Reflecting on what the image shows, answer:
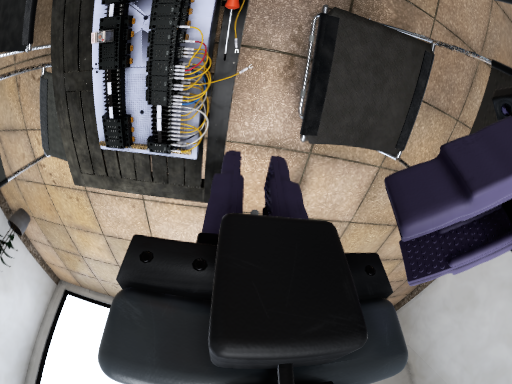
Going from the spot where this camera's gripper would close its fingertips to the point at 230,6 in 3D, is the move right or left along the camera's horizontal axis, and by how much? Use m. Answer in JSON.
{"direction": "left", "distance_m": 0.039}

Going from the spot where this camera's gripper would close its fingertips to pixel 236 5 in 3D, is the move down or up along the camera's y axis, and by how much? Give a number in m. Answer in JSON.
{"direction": "up", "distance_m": 0.283}

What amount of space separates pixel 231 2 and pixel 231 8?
11mm

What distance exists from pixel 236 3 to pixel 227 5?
0.58 inches

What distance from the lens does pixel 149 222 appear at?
123.7cm

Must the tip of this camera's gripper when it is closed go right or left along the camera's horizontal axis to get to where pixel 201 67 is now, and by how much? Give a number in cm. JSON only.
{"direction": "left", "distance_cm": 8.6}

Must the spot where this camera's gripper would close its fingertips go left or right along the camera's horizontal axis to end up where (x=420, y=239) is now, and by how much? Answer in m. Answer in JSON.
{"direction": "right", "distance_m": 0.098}

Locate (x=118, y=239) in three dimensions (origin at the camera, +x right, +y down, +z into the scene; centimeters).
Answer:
(-95.8, 33.1, 134.6)

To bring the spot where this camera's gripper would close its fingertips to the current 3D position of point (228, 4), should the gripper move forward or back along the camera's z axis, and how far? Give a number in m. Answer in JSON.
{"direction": "forward", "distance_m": 0.112}

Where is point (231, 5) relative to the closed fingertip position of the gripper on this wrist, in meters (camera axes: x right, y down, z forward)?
(-0.037, -0.281, 0.113)

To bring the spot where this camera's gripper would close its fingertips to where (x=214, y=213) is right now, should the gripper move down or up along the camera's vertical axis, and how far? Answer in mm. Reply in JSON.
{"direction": "down", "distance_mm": 25}

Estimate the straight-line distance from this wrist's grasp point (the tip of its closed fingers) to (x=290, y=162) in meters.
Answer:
0.874

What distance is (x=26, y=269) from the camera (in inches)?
52.98

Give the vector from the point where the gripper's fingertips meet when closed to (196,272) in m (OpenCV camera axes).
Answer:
(-0.016, 0.040, -0.093)

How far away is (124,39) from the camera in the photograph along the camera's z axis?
278 millimetres

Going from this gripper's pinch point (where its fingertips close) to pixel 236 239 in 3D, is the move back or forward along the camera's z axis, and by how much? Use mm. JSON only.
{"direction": "back", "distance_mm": 108}

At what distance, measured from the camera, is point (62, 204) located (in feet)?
3.742

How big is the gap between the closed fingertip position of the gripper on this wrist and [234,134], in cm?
79.7

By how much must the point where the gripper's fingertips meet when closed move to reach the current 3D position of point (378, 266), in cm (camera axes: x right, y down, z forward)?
(4.9, 4.4, -8.2)
